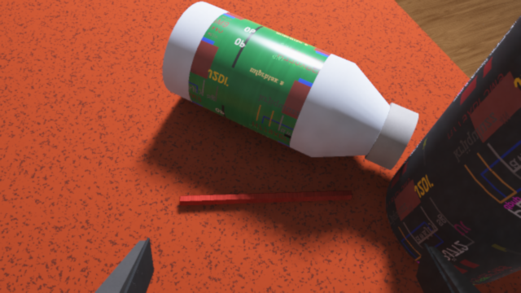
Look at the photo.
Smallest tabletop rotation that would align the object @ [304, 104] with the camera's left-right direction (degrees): 27 degrees
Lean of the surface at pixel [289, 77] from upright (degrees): 63 degrees
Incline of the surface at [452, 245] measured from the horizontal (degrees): 90 degrees
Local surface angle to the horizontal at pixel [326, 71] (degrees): 3 degrees
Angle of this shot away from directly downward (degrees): 33 degrees
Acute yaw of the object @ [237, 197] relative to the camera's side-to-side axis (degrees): 4 degrees
